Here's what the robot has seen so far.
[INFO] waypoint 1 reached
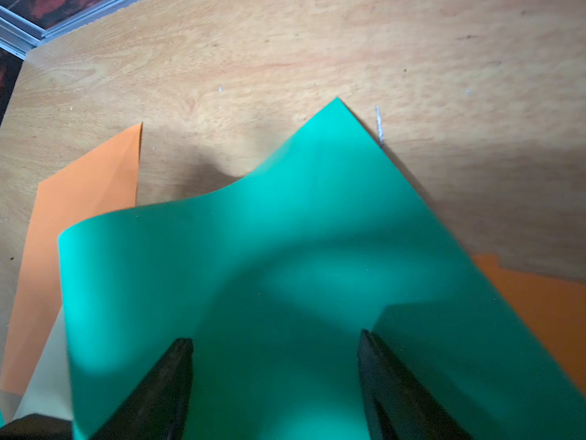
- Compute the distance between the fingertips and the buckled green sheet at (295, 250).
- Distance from the fingertips to the buckled green sheet at (295, 250): 3.6 cm.
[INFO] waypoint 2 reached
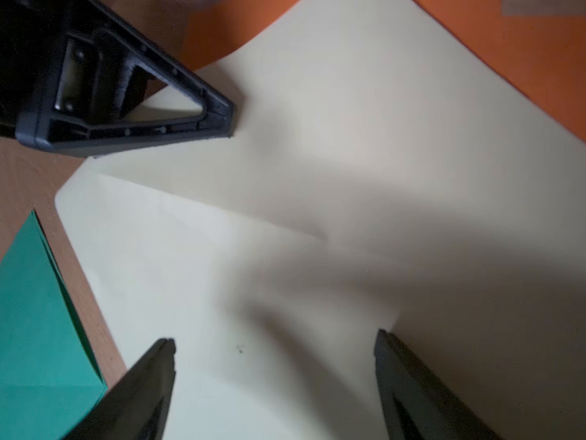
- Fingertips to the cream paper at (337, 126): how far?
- The gap from the gripper tips to the cream paper at (337, 126) is around 9.1 cm.
